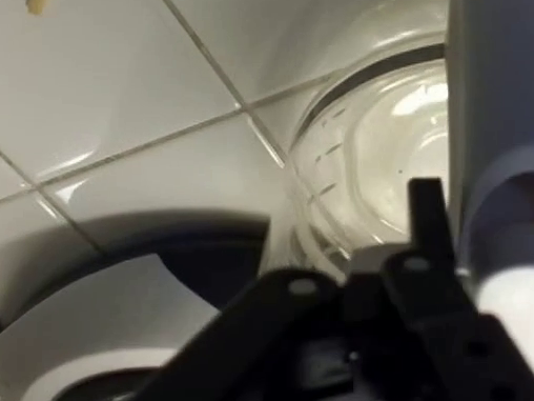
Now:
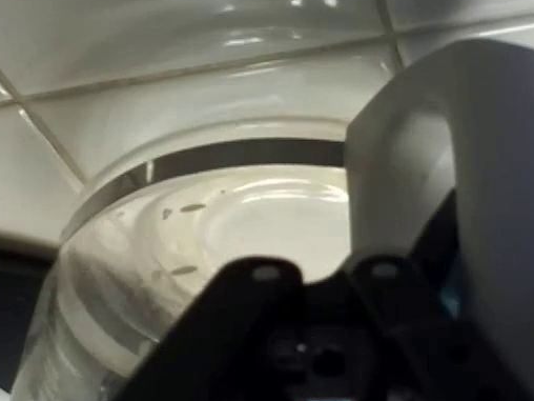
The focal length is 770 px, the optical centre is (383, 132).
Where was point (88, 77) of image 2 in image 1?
[292, 78]
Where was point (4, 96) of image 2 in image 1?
[236, 107]
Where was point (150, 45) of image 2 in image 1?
[333, 45]
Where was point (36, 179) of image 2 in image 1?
[259, 173]
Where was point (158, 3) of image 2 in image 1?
[335, 10]
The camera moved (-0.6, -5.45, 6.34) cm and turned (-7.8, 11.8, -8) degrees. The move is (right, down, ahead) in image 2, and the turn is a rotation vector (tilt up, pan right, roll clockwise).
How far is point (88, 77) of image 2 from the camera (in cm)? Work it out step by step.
Match in image 1: (292, 78)
Lens distortion: small
With the camera's turn undone = (292, 78) rotated by (7.8, -11.8, 8) degrees = (138, -59)
Shift in y = -59 − 77 = -136 px
Pixels from centre = -59 − 132 = -191 px
Depth = (focal length × move down − pixels from centre × move ahead) ÷ shift = (770 × (-5.45) − (-191) × 6.34) ÷ (-136) = (-4196.5 − (-1210.94)) ÷ (-136) = -2985.56 ÷ (-136) = 22.0 cm
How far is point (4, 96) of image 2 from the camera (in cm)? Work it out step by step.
Match in image 1: (236, 107)
Lens distortion: small
With the camera's turn undone = (236, 107) rotated by (7.8, -11.8, 8) degrees = (72, -38)
Shift in y = -38 − 96 = -134 px
Pixels from centre = -38 − 132 = -170 px
Depth = (focal length × move down − pixels from centre × move ahead) ÷ shift = (770 × (-5.45) − (-170) × 6.34) ÷ (-134) = (-4196.5 − (-1077.8)) ÷ (-134) = -3118.7 ÷ (-134) = 23.3 cm
